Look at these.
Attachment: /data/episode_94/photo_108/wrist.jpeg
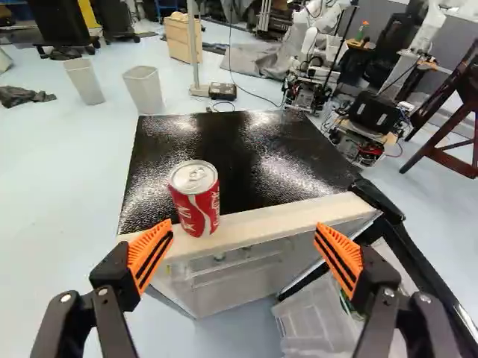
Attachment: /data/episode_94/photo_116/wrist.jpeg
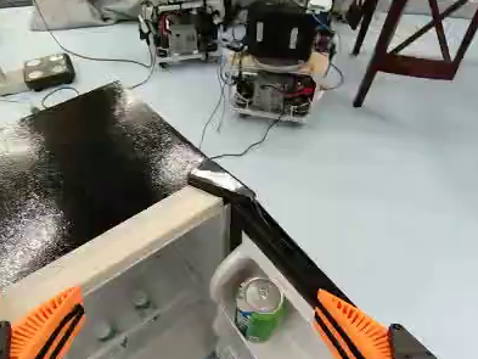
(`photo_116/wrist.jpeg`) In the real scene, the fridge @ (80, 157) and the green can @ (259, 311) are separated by 0.356 m, point to point.
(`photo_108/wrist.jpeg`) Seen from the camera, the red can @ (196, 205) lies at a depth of 0.210 m.
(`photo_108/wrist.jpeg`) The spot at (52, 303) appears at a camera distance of 0.093 m.
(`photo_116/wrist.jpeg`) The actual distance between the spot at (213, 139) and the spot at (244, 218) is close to 1.452 m.
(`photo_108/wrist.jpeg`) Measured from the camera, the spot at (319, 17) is 1.761 m away.
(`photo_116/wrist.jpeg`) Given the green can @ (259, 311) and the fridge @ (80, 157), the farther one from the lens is the fridge.
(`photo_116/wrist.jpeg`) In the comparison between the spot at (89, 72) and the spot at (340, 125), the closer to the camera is the spot at (340, 125).
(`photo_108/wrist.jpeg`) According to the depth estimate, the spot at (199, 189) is 0.199 m from the camera.
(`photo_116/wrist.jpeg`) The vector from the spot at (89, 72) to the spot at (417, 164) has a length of 2.360 m.
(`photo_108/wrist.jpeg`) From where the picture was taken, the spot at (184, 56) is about 3.045 m away.
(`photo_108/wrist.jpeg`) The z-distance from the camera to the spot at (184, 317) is 0.832 m.
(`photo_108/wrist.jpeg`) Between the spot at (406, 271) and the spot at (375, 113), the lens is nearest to the spot at (406, 271).
